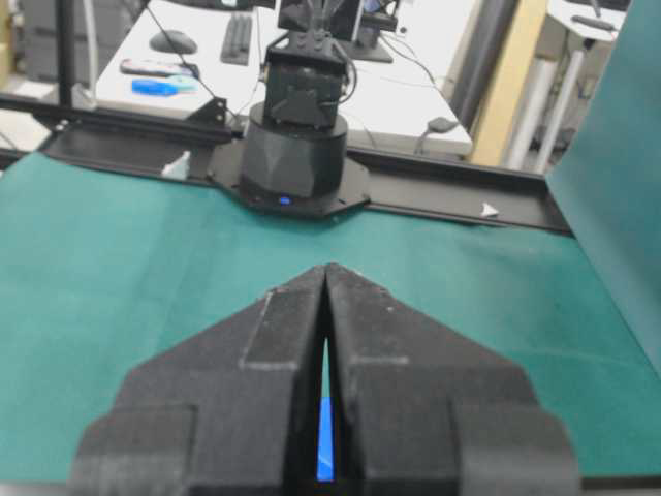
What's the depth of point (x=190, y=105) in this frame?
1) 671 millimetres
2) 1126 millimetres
2
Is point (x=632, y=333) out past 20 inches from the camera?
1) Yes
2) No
1
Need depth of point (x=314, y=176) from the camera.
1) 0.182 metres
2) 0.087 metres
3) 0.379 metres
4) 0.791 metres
4
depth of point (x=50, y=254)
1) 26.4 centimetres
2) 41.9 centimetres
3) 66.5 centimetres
3
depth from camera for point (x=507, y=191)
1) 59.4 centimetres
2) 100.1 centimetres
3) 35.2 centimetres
2
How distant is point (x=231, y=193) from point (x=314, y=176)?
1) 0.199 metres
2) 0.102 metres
2
